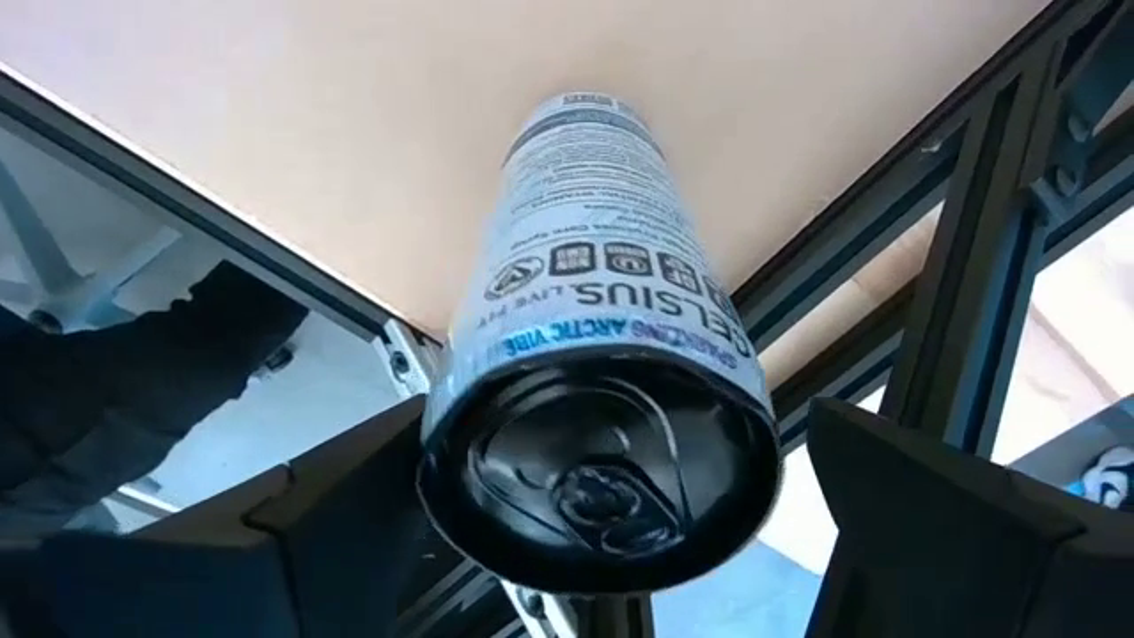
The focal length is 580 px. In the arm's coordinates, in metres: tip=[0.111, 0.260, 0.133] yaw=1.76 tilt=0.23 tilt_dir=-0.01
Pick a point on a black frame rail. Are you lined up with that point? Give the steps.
Black frame rail: pixel (966, 266)
Going straight down, the gripper lands at: (625, 419)
Gap right in the picture ≈ 0.093 m
Gap up in the picture ≈ 0.005 m
Picture right, in the arm's axes = (cos(yaw), sin(yaw)) = (cos(1.76), sin(1.76)) = (-0.188, 0.982)
Picture up, in the arm's axes = (-sin(yaw), cos(yaw)) = (-0.982, -0.188)
Move = gap right × picture right + gap up × picture up = 0.093 × (-0.188, 0.982) + 0.005 × (-0.982, -0.188) = (-0.022, 0.090) m
New position = tip + move = (0.111, 0.260) + (-0.022, 0.090) = (0.089, 0.350) m
Distance to move = √((-0.022)² + 0.090²) = 0.093 m
Lined up (within 0.02 m)? 0.093 ≥ 0.02, so no
